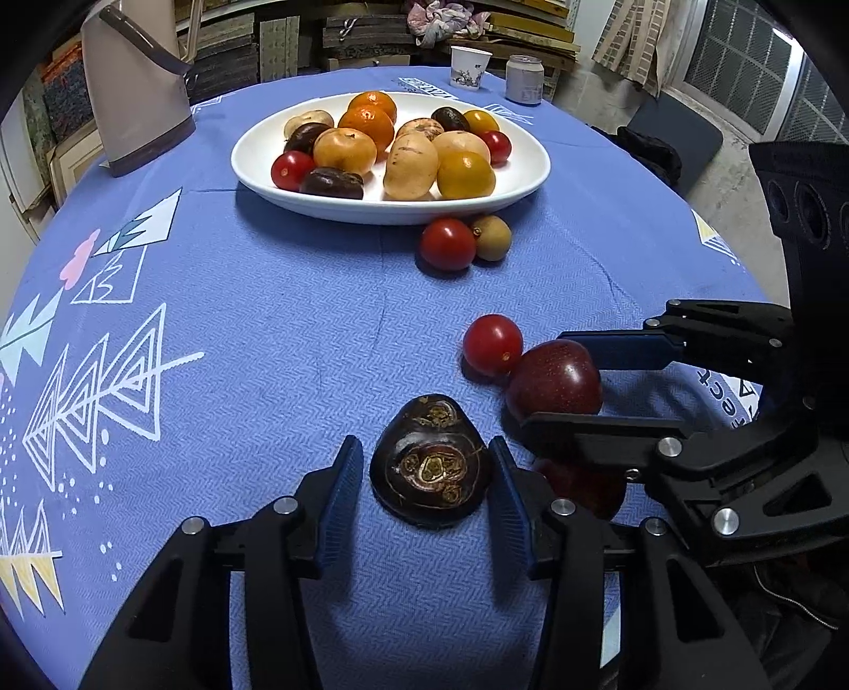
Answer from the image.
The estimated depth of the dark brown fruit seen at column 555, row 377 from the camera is 11 cm.
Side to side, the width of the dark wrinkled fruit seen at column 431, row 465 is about 4 cm.
